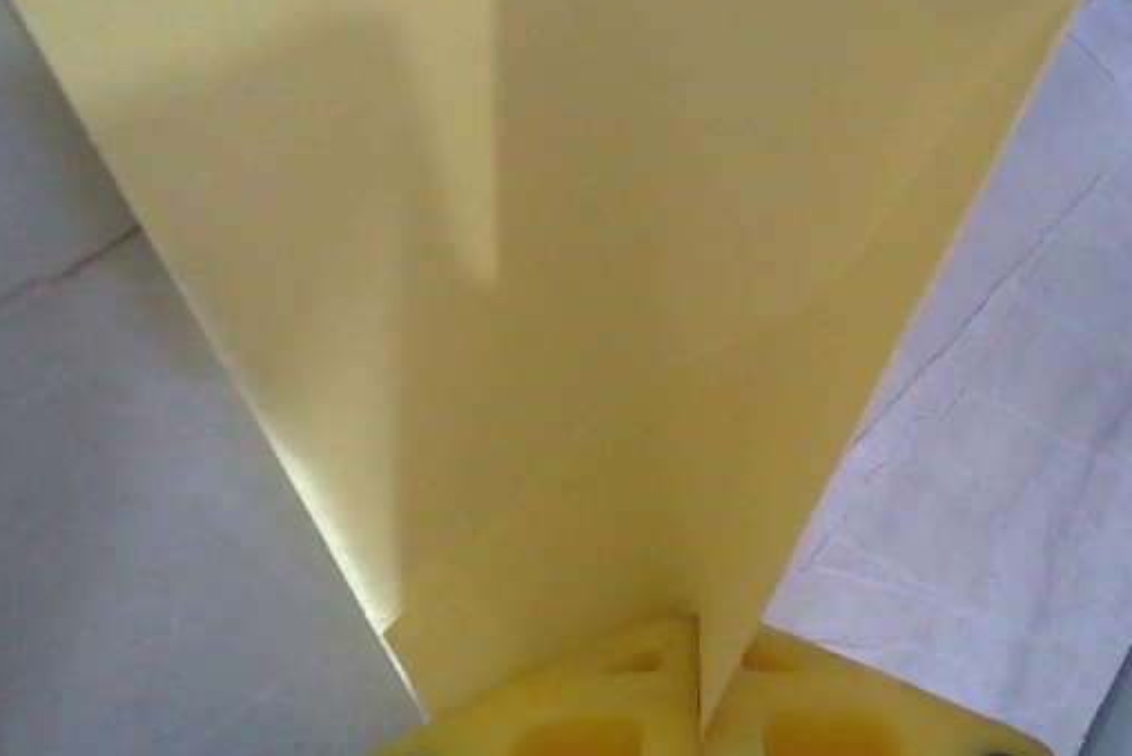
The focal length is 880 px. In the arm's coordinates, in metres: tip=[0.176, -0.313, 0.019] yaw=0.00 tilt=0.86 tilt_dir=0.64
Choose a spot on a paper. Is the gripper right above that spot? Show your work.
Paper: at (660, 199)
Going straight down, the gripper lands at: (665, 653)
Error right in the picture ≈ -0.002 m
Error up in the picture ≈ 0.050 m
Picture right, in the arm's axes = (cos(yaw), sin(yaw)) = (cos(0.00), sin(0.00)) = (1.000, 0.000)
Picture up, in the arm's axes = (-sin(yaw), cos(yaw)) = (0.000, 1.000)
Move = error right × picture right + error up × picture up = -0.002 × (1.000, 0.000) + 0.050 × (0.000, 1.000) = (-0.002, 0.050) m
New position = tip + move = (0.176, -0.313) + (-0.002, 0.050) = (0.174, -0.263) m
Distance to move = √((-0.002)² + 0.050²) = 0.050 m
Lined up (within 0.02 m)? 0.050 ≥ 0.02, so no
